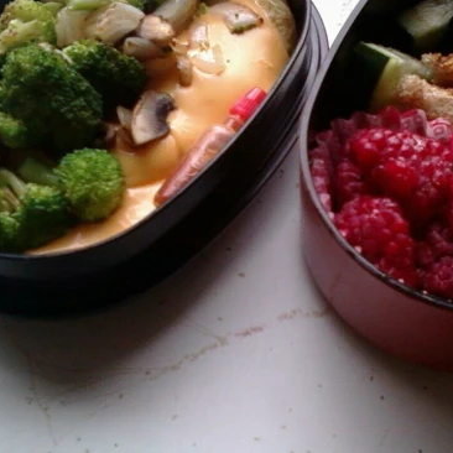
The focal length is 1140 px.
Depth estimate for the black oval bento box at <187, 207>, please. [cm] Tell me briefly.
It's about 33.3 centimeters away.
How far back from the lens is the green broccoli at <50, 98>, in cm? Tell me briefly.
Looks like 34.0 centimeters.
